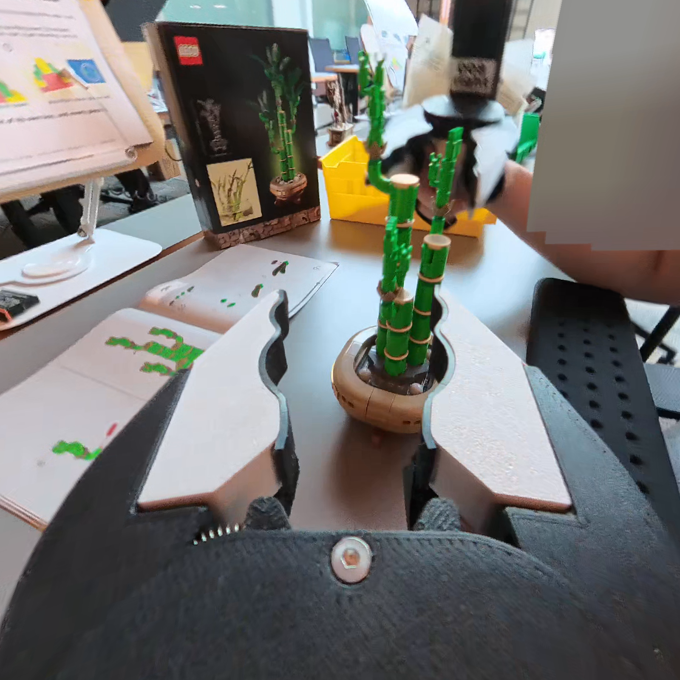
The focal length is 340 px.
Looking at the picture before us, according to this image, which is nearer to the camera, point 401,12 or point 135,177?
point 401,12

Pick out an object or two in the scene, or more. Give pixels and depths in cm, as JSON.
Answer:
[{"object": "open instruction booklet", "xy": [86, 376], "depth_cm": 33.3}, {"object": "yellow bin", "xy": [351, 186], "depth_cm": 55.5}, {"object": "lego box", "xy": [240, 125], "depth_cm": 45.0}, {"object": "round tan pot", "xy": [377, 394], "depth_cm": 24.4}, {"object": "paper stand", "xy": [33, 45], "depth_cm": 35.3}]

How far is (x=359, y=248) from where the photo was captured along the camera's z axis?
20.78 inches

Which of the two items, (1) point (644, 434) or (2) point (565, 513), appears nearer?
(2) point (565, 513)

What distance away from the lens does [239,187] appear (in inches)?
19.31

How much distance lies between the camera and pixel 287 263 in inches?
19.42

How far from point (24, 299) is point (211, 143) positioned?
28.1 centimetres

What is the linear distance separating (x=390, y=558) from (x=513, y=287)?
464mm

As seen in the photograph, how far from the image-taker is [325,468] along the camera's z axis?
261mm

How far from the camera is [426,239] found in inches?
7.87

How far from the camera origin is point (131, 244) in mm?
533

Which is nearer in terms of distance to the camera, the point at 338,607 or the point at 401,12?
the point at 338,607

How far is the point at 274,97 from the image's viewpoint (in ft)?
1.500

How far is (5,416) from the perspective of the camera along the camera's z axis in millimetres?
303

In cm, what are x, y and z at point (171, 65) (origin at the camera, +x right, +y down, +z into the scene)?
(-18.6, -30.8, 37.7)

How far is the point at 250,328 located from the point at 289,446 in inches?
1.69

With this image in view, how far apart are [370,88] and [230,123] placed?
1.166 ft

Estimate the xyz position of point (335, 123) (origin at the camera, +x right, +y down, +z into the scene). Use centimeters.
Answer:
(-0.8, -62.6, 94.8)
